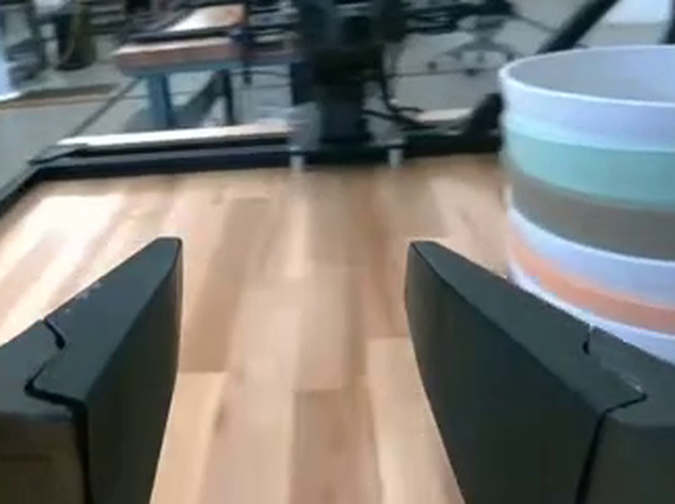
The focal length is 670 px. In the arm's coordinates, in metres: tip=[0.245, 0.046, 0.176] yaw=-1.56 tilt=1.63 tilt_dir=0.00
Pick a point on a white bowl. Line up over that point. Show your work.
White bowl: at (653, 113)
Spot straight below the gripper: below the picture
Offset right in the picture: about 0.132 m
Offset up in the picture: about 0.131 m
Picture right, in the arm's axes = (cos(yaw), sin(yaw)) = (cos(-1.56), sin(-1.56)) = (0.011, -1.000)
Picture up, in the arm's axes = (-sin(yaw), cos(yaw)) = (1.000, 0.011)
Move = offset right * picture right + offset up * picture up = 0.132 * (0.011, -1.000) + 0.131 * (1.000, 0.011) = (0.132, -0.131) m
Target = tip + move = (0.245, 0.046) + (0.132, -0.131) = (0.377, -0.085) m
Distance to move = sqrt(0.132^2 + (-0.131)^2) = 0.186 m
Lined up to begin with (within 0.02 m)? 0.186 >= 0.02, so no
